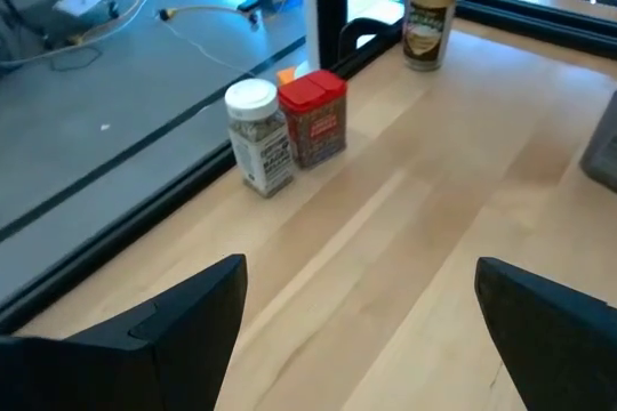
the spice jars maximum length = 11.5 cm
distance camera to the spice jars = 32.6 cm
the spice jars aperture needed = 5.3 cm
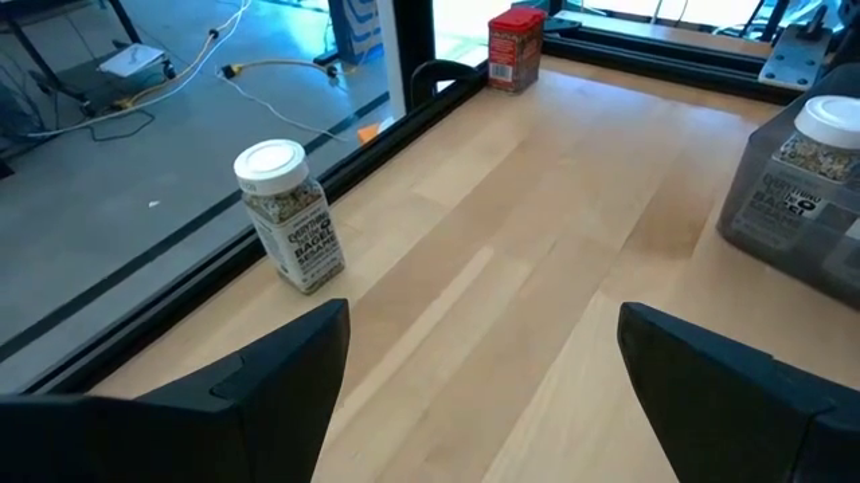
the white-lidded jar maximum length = 11.3 cm
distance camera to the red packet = 49.2 cm
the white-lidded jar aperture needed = 5.2 cm
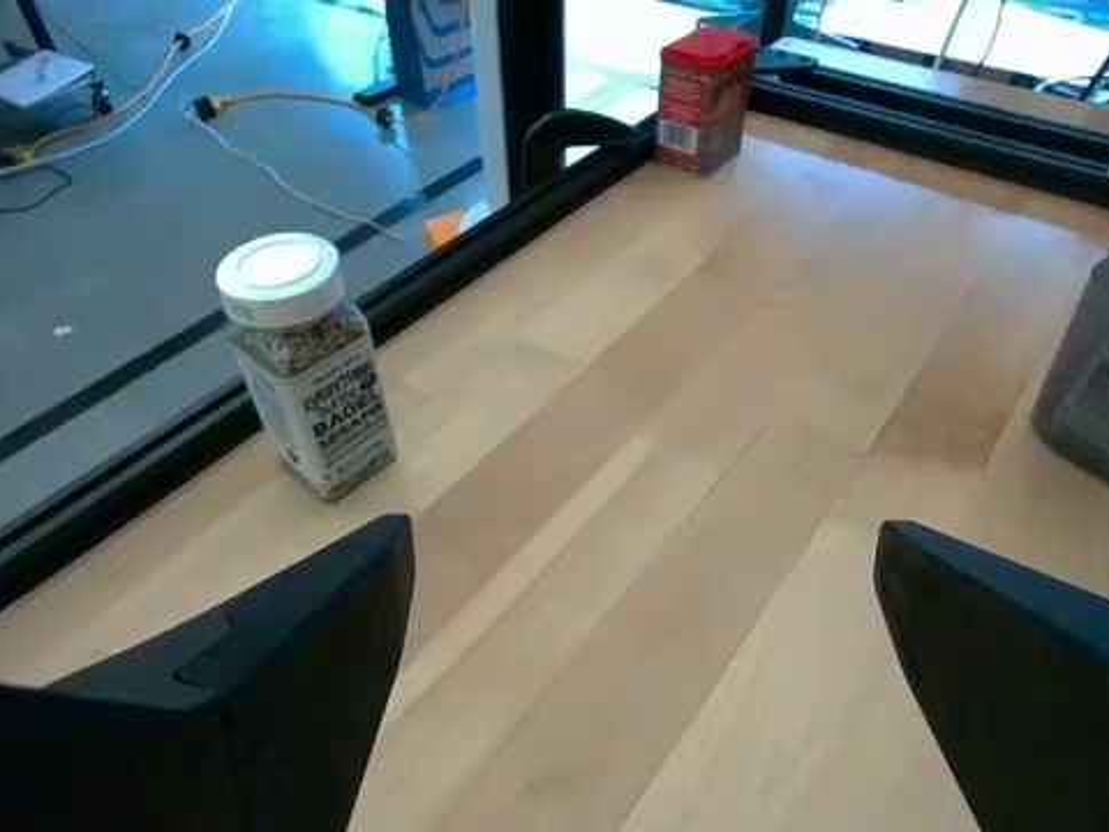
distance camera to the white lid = 26.9 cm
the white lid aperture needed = 4.2 cm
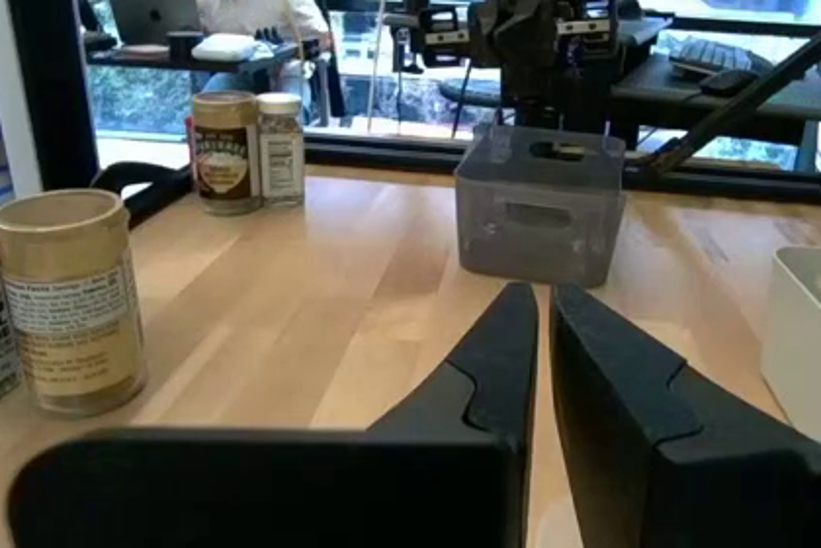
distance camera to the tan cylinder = 31.4 cm
